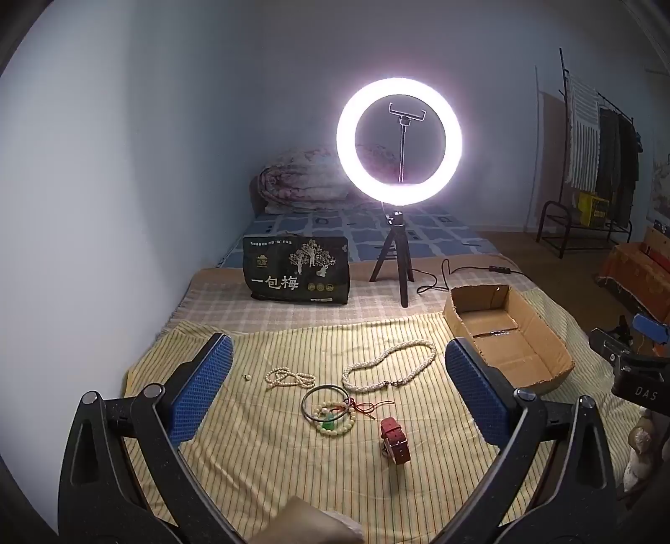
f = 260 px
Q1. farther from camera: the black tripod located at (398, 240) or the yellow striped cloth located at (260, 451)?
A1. The black tripod

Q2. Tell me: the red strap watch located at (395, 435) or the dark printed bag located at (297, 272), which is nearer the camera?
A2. The red strap watch

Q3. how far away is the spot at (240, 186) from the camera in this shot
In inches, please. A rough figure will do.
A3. 41 in

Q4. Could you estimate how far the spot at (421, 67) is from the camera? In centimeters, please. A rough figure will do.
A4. 128 cm

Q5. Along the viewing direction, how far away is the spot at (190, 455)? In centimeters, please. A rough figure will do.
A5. 23 cm

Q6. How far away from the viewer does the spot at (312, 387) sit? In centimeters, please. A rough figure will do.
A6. 36 cm

